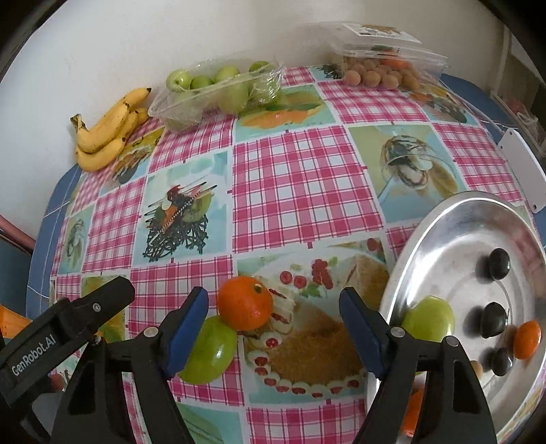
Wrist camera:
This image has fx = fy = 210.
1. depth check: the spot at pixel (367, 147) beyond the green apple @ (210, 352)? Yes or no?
yes
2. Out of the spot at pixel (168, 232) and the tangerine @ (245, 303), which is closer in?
The tangerine @ (245, 303), it seems.
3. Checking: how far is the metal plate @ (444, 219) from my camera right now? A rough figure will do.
Close to 11 cm.
